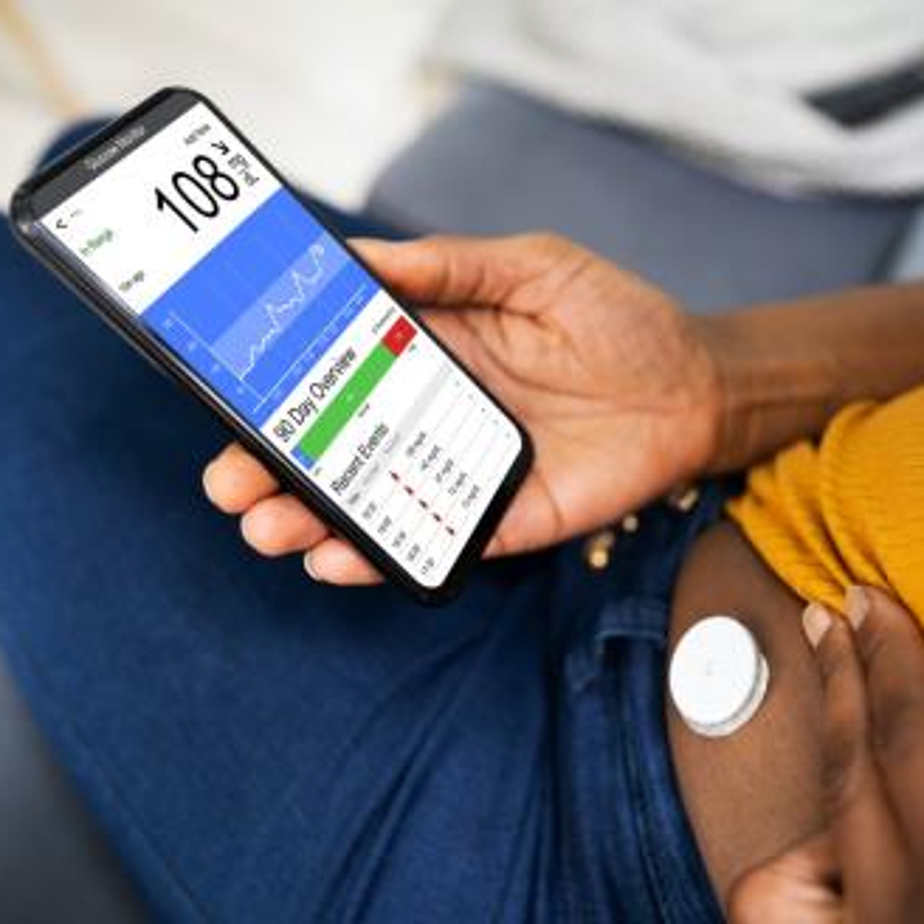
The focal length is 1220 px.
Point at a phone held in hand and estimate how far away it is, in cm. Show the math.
Location: (277, 336)
Edge pixels: (80, 145), (485, 539)
Span in the image = √((485 - 80)² + (539 - 145)²) = 565 px
Real span ≈ 14.0 cm
Distance from the camera = focal length × real span / span in the image = 1220 × 14.0 / 565 = 30.2 cm
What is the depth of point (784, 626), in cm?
29.0
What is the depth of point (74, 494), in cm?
33.1
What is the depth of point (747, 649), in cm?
28.2
